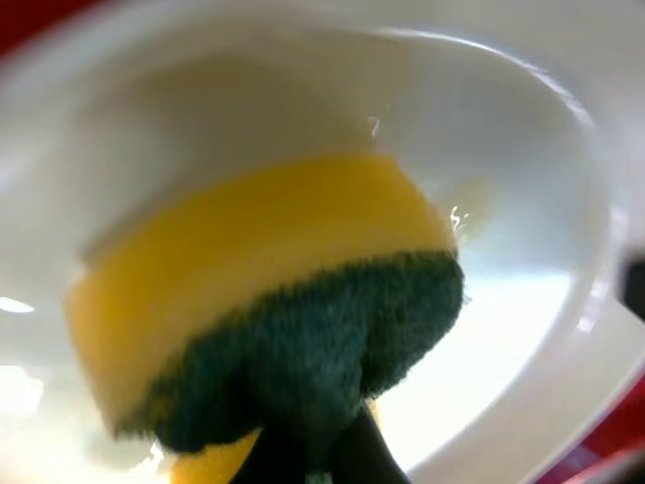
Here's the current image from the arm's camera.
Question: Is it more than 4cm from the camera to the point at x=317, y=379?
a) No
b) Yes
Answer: b) Yes

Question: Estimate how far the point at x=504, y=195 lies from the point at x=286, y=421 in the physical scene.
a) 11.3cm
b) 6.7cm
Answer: b) 6.7cm

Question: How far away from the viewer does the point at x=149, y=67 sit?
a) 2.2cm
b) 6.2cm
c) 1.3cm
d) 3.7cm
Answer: b) 6.2cm

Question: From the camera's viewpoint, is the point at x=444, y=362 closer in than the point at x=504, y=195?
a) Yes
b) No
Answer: b) No

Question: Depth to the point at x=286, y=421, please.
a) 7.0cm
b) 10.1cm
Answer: a) 7.0cm

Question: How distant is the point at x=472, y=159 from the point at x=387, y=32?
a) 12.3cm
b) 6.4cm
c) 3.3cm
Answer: c) 3.3cm

